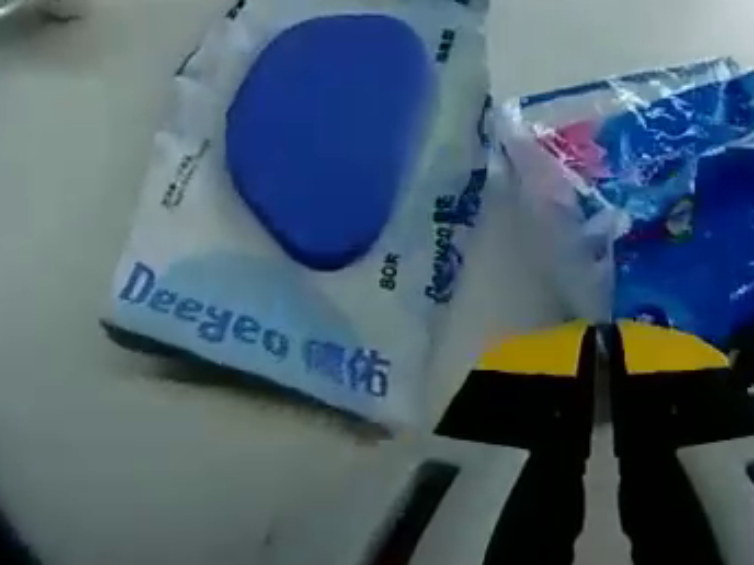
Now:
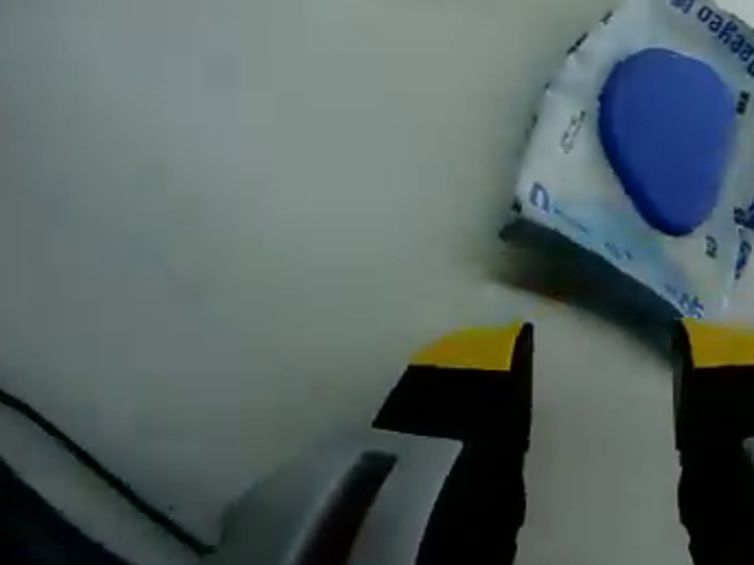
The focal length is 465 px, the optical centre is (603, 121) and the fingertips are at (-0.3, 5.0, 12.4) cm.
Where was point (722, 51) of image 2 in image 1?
out of view
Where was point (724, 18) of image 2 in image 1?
out of view
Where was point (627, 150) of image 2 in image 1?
[254, 174]
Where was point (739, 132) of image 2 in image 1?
[440, 87]
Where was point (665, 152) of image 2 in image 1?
[315, 157]
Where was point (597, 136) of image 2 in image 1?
[223, 169]
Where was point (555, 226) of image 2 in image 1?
[140, 326]
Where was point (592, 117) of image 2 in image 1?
[217, 144]
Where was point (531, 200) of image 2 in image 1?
[124, 295]
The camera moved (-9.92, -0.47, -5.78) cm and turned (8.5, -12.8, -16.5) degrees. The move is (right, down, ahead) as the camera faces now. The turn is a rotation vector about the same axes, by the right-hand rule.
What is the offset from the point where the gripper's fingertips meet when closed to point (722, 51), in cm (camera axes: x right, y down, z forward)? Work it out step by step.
Same point in image 1: out of view, so can't triangulate
Estimated depth ~ 28.0 cm
Right of the camera ~ 7.4 cm
Down from the camera ~ -4.4 cm
From the fingertips = (right, down, depth) - fingertips = (7.4, -4.4, 28.0) - (-0.3, 5.0, 12.4) = (7.7, -9.4, 15.6) cm
If I closed now, would that point be between the fingertips? no
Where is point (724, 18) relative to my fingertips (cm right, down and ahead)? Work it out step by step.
Same point in image 1: out of view, so can't triangulate
Estimated depth ~ 28.3 cm
Right of the camera ~ 7.7 cm
Down from the camera ~ -6.6 cm
From the fingertips = (right, down, depth) - fingertips = (7.7, -6.6, 28.3) - (-0.3, 5.0, 12.4) = (8.0, -11.6, 15.9) cm
If I closed now, would that point be between the fingertips? no
